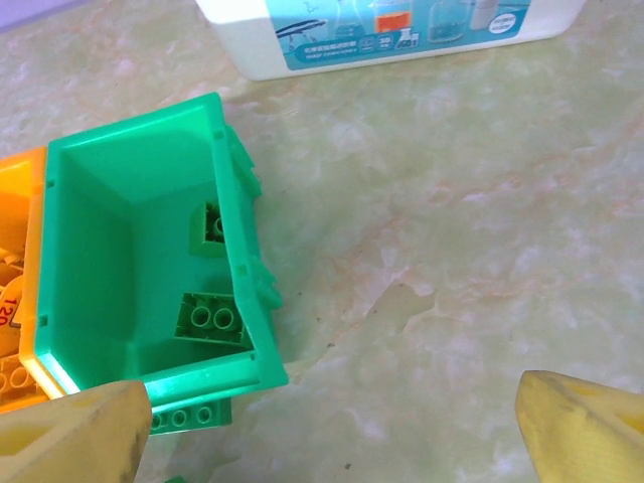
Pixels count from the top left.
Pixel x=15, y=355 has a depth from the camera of 26.5 cm.
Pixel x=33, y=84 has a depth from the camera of 39.9 cm.
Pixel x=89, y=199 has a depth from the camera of 26.9 cm.
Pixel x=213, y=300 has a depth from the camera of 26.5 cm.
